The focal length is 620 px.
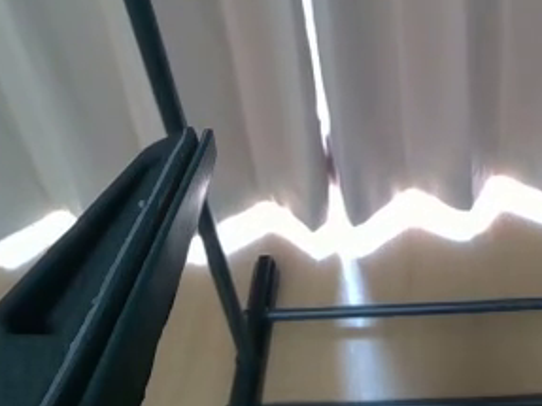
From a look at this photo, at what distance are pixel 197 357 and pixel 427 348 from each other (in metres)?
0.329

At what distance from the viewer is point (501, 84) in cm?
85.9

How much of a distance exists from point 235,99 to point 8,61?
33.5 cm

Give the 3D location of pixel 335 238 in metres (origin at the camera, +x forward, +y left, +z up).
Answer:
(1.046, -0.110, -0.059)

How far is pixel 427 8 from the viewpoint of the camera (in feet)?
2.638

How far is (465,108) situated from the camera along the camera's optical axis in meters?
0.878

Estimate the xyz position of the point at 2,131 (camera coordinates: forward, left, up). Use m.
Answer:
(1.074, 0.424, 0.119)

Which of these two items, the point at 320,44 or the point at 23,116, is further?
the point at 23,116

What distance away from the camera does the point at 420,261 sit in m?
0.978

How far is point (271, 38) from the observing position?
876 millimetres

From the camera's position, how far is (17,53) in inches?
38.06

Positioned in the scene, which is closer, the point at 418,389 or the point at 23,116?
the point at 418,389

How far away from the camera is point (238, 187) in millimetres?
1066

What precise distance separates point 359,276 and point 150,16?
562mm

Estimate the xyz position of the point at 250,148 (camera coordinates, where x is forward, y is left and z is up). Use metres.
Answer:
(1.023, 0.031, 0.092)

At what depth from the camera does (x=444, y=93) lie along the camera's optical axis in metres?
0.879

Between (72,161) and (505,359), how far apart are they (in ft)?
2.461

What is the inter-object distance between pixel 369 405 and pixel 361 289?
20.3 cm

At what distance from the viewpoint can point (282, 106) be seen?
3.101ft

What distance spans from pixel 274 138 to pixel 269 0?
23.4cm
